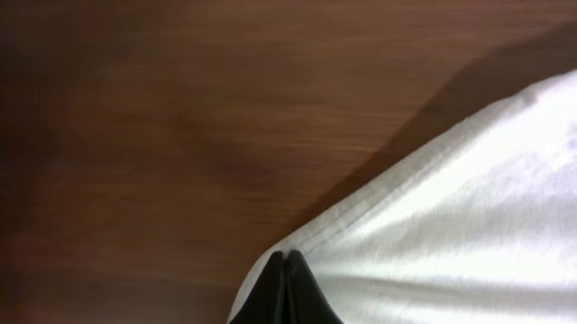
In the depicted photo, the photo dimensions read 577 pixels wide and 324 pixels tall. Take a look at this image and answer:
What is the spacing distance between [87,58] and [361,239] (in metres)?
0.124

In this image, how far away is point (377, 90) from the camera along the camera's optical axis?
0.105 m

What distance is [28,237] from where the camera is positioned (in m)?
0.107

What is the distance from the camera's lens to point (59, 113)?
4.43 inches

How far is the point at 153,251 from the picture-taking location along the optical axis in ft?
0.341

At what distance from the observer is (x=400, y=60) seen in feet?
0.348

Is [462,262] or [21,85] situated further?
[21,85]

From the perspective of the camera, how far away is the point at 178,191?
0.106m

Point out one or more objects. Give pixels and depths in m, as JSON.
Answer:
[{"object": "T-shirt", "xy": [469, 224], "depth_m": 0.094}]

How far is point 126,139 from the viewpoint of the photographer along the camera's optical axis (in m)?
0.110

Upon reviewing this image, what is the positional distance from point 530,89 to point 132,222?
0.475 feet

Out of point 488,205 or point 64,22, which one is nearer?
point 488,205

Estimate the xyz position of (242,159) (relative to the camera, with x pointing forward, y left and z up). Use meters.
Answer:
(0.106, 0.017, 0.001)

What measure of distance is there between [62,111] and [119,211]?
0.152 feet

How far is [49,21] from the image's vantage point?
0.385 ft

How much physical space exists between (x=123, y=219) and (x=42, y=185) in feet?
0.114

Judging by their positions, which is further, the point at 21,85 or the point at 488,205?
the point at 21,85

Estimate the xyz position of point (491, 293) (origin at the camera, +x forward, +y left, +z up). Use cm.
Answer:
(9.3, -6.5, -4.2)
